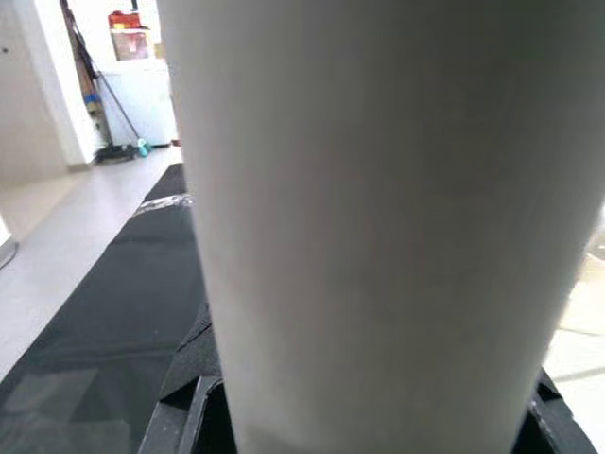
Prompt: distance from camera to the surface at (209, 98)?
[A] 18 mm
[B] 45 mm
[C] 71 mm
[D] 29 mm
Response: [B] 45 mm

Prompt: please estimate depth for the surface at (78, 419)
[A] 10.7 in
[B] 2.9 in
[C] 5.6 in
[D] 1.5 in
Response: [A] 10.7 in

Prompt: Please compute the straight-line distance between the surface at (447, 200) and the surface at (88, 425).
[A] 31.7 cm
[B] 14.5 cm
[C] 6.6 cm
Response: [A] 31.7 cm

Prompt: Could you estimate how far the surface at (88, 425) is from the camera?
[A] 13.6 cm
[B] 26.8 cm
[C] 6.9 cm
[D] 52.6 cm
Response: [B] 26.8 cm

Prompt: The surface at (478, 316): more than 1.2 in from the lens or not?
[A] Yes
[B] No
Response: [A] Yes

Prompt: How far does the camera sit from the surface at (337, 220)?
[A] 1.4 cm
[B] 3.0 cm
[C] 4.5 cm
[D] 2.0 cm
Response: [C] 4.5 cm

